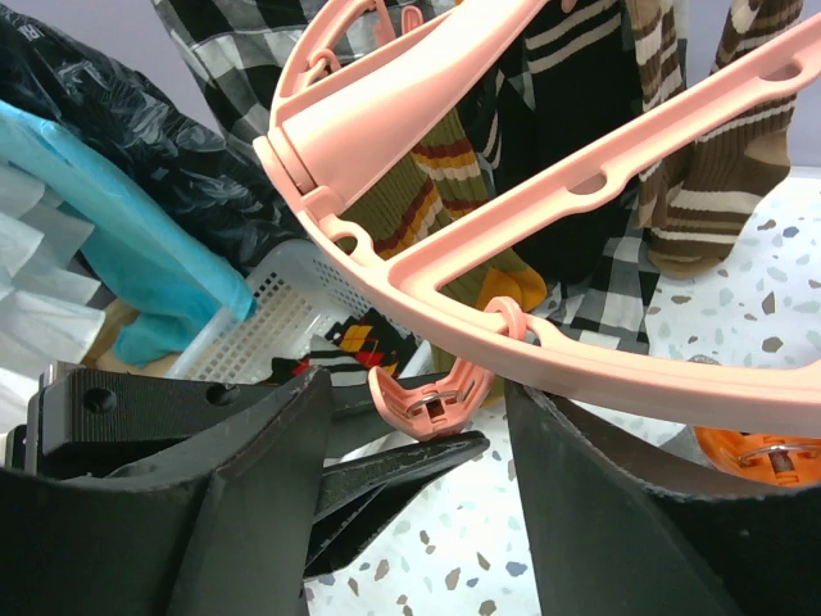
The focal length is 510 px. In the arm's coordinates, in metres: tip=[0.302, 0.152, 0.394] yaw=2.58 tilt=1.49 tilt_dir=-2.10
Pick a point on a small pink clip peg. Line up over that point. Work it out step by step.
Small pink clip peg: at (429, 411)
Going straight down, the gripper lands at: (440, 407)
Error right in the image ≈ -0.004 m
Error up in the image ≈ 0.000 m
Image right, in the arm's axes = (cos(yaw), sin(yaw)) = (cos(2.58), sin(2.58)) = (-0.846, 0.533)
Image up, in the arm's axes = (-sin(yaw), cos(yaw)) = (-0.533, -0.846)
Move = error right · image right + error up · image up = -0.004 · (-0.846, 0.533) + 0.000 · (-0.533, -0.846) = (0.003, -0.002) m
New position = tip + move = (0.302, 0.152) + (0.003, -0.002) = (0.305, 0.150) m
Distance to move = √(0.003² + (-0.002)²) = 0.004 m
Lined up to begin with (within 0.02 m)? 0.004 < 0.02, so yes
